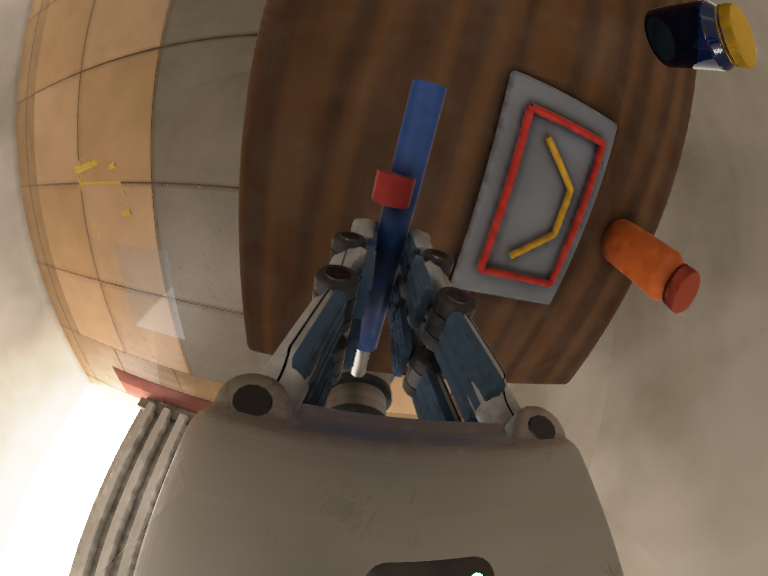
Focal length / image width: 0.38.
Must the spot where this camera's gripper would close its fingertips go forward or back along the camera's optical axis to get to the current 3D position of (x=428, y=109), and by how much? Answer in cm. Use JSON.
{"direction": "back", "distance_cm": 3.9}

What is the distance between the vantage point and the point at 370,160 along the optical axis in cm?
23.7

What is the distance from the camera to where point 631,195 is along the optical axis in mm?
242

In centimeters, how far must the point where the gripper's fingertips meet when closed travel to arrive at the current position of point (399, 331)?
3.2

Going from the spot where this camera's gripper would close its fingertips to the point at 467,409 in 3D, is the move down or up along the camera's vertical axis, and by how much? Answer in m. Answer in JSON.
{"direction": "down", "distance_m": 0.038}

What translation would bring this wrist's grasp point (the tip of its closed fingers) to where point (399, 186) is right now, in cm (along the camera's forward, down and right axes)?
(-2.7, -4.0, 0.7)

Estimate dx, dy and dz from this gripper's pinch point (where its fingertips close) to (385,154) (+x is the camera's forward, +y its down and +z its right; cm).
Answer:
(8.5, -11.0, 0.2)

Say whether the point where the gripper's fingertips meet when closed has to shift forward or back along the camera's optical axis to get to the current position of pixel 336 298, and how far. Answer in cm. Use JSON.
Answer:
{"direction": "back", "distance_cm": 6.4}

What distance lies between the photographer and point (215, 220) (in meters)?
1.054

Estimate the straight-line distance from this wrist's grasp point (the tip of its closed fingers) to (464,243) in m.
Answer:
0.149

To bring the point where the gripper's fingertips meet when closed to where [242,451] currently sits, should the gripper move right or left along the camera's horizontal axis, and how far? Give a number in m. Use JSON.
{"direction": "left", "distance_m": 0.022}

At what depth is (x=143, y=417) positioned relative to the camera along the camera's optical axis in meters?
1.512

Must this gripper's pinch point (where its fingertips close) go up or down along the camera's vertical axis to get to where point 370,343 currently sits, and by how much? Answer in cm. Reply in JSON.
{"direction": "down", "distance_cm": 3.8}

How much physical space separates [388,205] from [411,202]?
14 mm

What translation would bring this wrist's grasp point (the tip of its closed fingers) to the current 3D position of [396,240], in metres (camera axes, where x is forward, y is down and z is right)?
(-0.006, -0.019, 0.007)

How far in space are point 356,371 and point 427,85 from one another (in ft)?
0.566

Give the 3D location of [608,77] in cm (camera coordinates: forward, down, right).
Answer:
(17.9, -21.0, 22.4)

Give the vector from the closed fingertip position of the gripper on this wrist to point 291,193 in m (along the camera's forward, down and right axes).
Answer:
(0.101, -0.082, -0.084)

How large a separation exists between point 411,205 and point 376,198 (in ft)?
0.059

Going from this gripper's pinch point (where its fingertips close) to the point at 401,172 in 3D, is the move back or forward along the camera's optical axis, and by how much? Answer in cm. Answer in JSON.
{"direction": "back", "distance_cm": 2.3}
